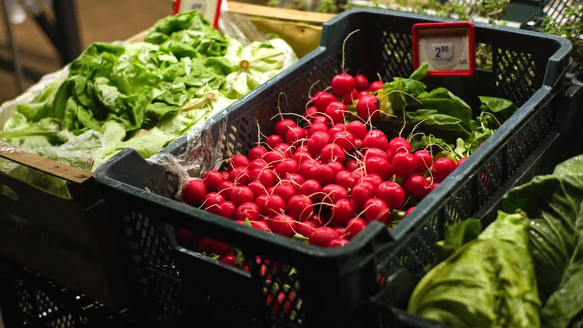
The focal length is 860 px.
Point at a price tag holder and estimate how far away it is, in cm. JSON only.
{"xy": [445, 48], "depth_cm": 135.4}
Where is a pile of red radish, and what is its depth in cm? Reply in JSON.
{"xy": [319, 173], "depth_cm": 121.0}
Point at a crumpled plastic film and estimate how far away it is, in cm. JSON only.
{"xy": [195, 153], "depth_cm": 125.9}
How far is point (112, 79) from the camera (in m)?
1.56
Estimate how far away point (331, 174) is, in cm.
121.3
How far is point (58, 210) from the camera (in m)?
1.24
